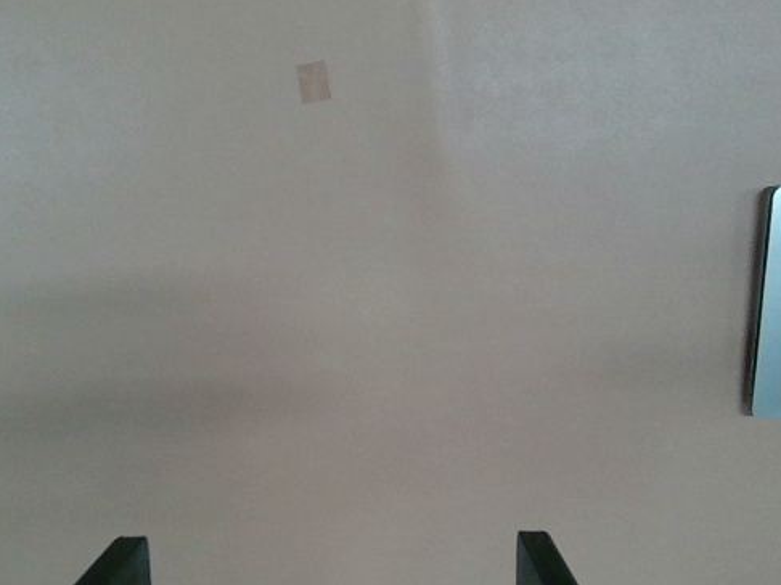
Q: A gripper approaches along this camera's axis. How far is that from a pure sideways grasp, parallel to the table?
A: 78°.
